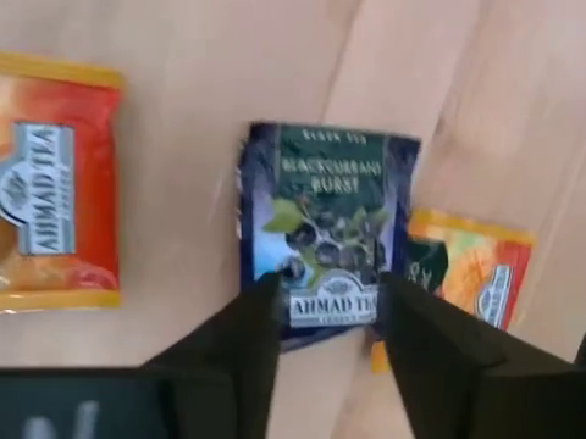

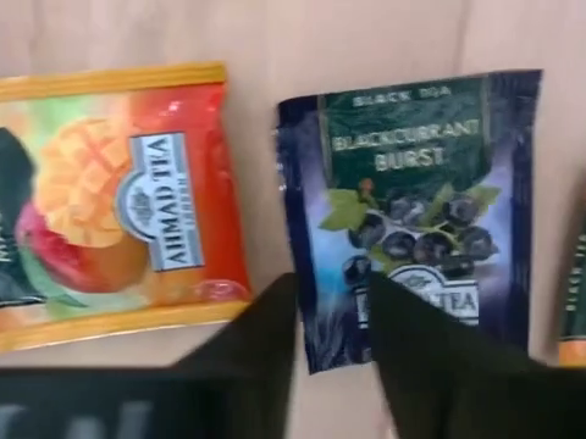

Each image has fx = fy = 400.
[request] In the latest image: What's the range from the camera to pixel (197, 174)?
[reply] 8.9cm.
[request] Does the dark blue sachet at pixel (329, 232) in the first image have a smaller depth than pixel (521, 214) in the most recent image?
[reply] Nope.
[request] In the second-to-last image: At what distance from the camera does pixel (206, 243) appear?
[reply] 12.2cm.
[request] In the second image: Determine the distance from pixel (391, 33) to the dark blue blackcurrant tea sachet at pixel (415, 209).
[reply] 4.2cm.
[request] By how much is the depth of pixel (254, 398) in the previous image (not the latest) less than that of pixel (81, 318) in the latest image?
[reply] 2.1cm.
